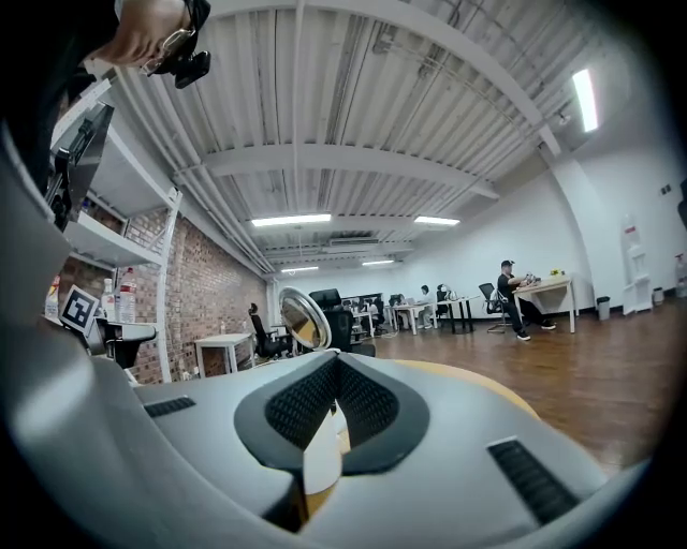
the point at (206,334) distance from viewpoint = 1.85 meters
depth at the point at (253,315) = 2.25 meters
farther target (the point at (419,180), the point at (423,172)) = The point at (419,180)
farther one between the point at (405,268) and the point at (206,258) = The point at (405,268)
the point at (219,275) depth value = 2.45 meters
